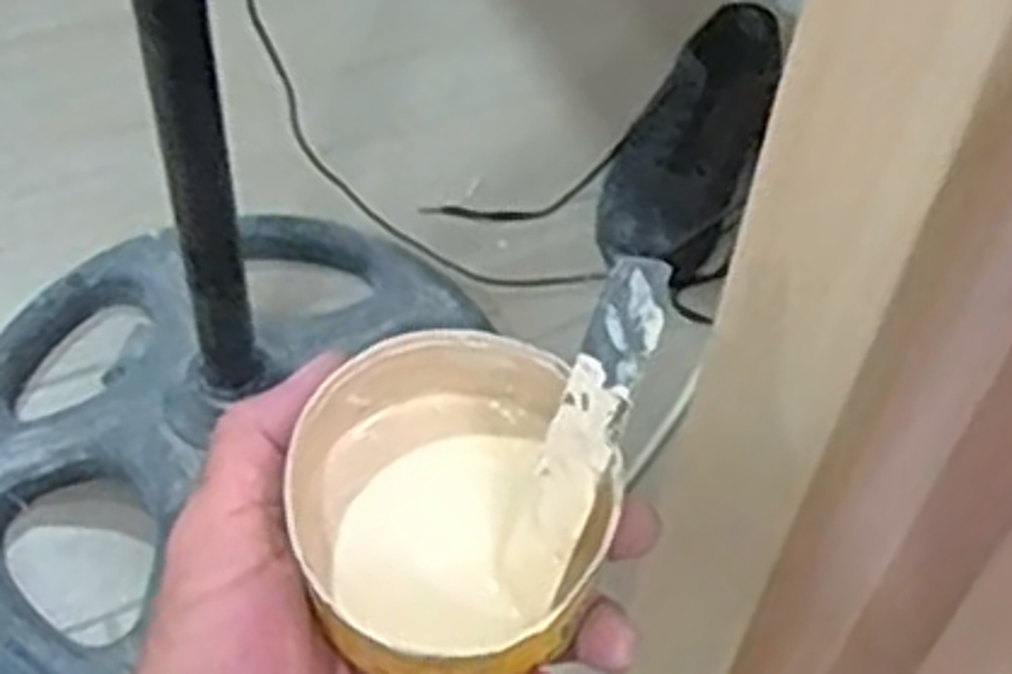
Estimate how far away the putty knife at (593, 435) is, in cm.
34.8
